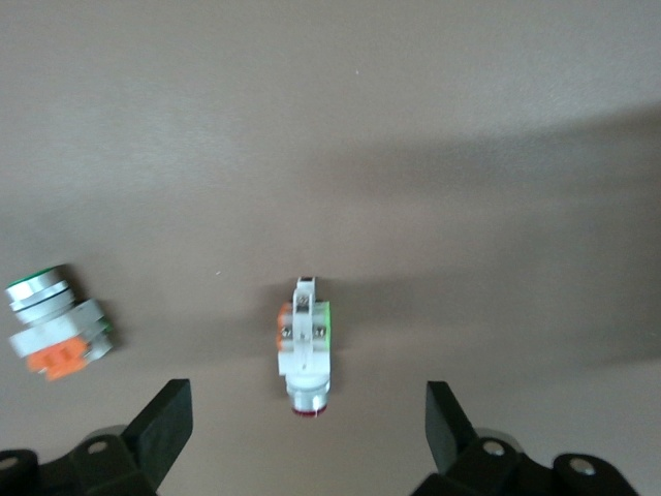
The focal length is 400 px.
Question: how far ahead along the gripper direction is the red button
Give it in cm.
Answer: 6.5

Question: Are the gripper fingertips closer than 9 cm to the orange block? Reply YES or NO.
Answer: NO

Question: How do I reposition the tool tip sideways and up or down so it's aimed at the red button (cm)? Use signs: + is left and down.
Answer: 0.6, -0.2

